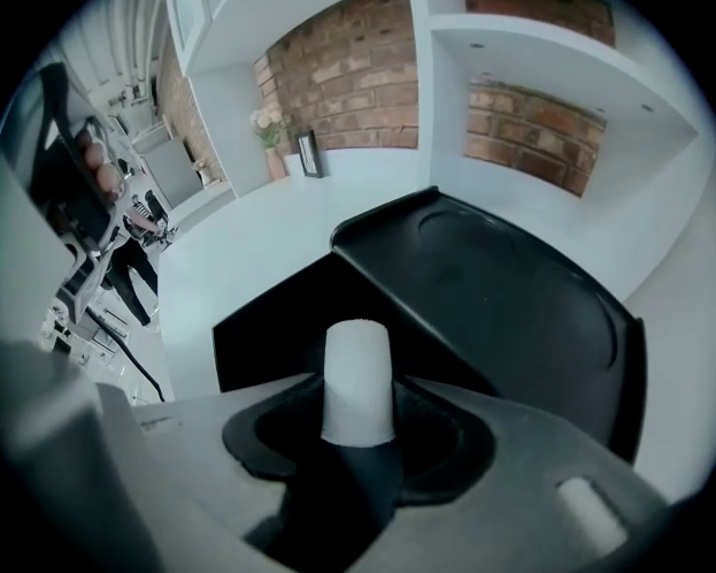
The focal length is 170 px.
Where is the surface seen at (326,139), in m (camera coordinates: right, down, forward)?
(-0.117, -0.545, 0.532)

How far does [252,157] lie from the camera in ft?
1.727

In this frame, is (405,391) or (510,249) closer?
(405,391)

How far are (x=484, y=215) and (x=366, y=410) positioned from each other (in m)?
0.176

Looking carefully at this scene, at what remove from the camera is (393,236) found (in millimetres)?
126

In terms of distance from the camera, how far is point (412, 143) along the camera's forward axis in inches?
15.29

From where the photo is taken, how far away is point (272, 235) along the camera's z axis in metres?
0.330

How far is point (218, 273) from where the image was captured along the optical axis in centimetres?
27.6

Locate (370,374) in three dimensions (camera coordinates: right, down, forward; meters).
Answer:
(0.007, 0.048, 0.089)

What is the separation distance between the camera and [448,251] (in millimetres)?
111

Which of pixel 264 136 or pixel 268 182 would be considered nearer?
pixel 264 136

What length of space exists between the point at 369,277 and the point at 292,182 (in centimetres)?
64.7

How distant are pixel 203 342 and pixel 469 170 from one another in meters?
0.549

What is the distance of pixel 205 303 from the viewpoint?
9.10 inches

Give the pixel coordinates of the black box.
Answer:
[497,305]

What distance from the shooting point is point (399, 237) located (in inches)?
4.89

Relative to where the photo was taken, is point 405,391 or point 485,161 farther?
point 485,161

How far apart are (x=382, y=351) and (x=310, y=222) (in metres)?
0.315
